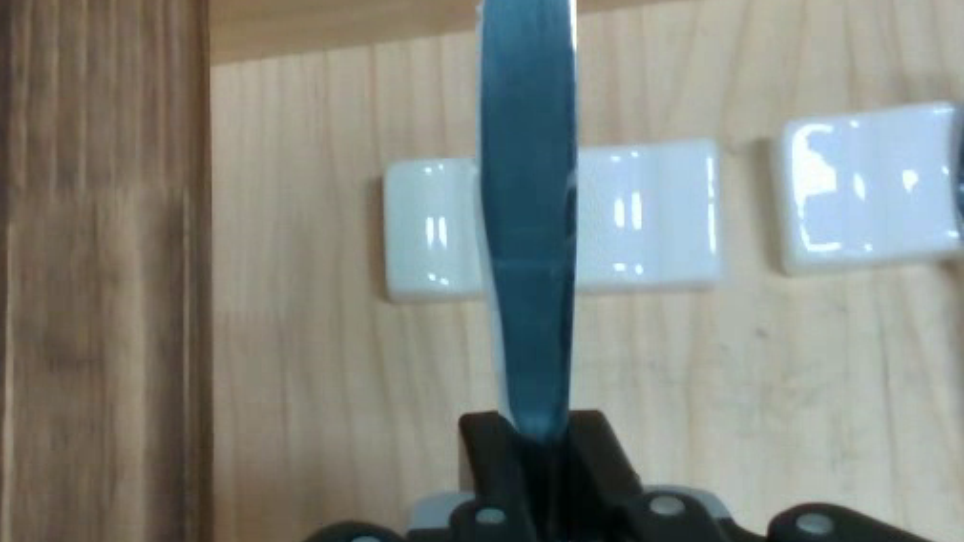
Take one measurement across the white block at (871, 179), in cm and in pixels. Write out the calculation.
Physical size ≈ 4.4 cm
Edge pixels: (865, 112), (880, 262)
Apparent size = √((880 - 865)² + (262 - 112)²) = 151 px
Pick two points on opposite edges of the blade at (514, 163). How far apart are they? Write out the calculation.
Physical size ≈ 1.4 cm
Edge pixels: (480, 163), (575, 163)
Apparent size = 575 - 480 = 95 px
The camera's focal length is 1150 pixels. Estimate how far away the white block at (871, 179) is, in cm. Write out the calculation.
Depth = focal length × physical size / apparent size = 1150 × 4.4 / 151 = 33.5 cm
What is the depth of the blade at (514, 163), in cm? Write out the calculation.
Depth = focal length × physical size / apparent size = 1150 × 1.4 / 95 = 16.9 cm
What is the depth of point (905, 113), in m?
0.34
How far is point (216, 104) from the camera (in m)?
0.41
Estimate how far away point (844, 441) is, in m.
0.34
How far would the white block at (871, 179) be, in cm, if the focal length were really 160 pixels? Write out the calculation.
Depth = focal length × physical size / apparent size = 160 × 4.4 / 151 = 4.7 cm
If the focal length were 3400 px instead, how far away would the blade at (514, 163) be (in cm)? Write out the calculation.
Depth = focal length × physical size / apparent size = 3400 × 1.4 / 95 = 50.1 cm
